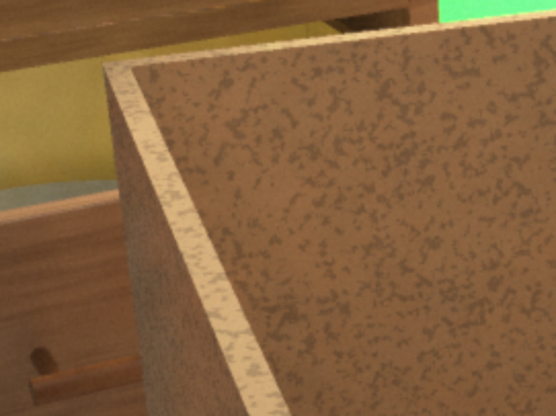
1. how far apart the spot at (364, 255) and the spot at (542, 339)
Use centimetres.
7.8
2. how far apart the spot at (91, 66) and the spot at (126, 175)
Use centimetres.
45.1
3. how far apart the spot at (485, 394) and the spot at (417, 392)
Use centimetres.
2.6
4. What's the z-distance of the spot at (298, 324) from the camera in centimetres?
63.2
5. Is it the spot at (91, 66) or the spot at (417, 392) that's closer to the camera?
spot at (417, 392)
